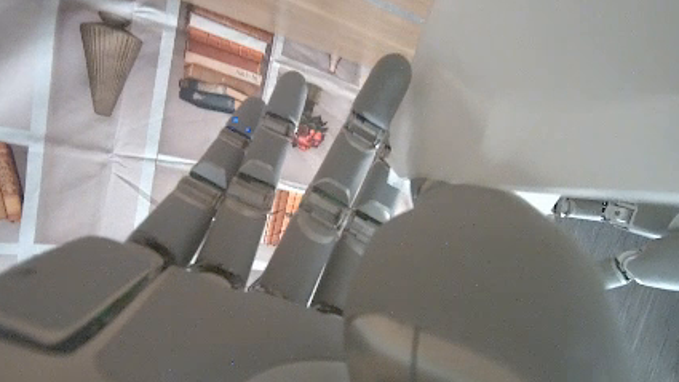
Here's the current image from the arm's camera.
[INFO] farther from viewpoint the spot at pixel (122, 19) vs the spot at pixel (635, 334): The spot at pixel (635, 334)
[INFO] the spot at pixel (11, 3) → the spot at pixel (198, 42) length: 236 millimetres
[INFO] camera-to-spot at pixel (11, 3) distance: 455 millimetres
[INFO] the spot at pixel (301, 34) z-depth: 584 millimetres
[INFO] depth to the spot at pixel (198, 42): 567 millimetres
